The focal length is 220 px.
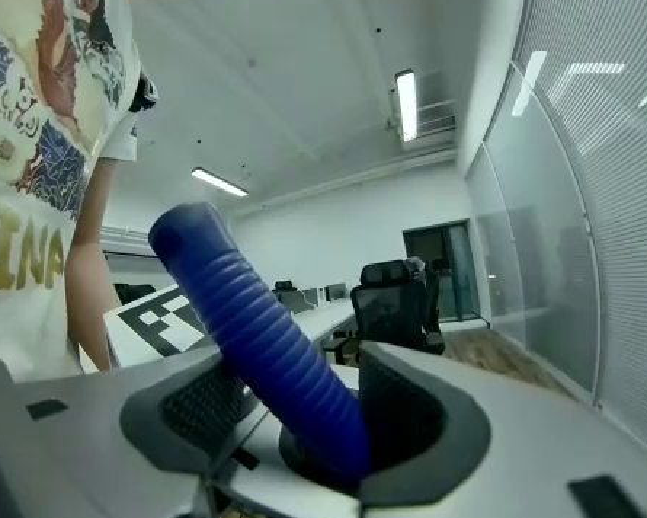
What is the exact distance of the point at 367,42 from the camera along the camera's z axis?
1.855m

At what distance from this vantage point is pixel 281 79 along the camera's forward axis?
7.356 ft

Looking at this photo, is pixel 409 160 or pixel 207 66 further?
pixel 409 160

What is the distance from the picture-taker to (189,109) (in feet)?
7.775

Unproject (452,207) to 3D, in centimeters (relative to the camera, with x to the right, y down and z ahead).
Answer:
(236.0, -88.4, 363.7)

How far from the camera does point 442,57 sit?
2.009 metres

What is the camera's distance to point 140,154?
291.2 cm

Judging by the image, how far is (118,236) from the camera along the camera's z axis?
9.961 feet

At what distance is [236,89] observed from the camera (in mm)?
2244

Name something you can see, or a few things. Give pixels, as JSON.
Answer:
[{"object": "handle", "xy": [266, 345]}]

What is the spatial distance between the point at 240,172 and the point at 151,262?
2.759 metres

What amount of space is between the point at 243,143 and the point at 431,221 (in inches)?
142.98

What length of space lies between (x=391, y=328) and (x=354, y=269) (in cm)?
270.0

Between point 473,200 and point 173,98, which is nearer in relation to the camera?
point 173,98

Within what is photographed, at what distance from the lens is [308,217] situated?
15.195ft

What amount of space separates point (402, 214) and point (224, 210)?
13.806 feet

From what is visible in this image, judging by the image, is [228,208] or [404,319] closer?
[404,319]

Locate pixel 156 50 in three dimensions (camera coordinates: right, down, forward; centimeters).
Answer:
(-185.6, -234.4, 138.1)
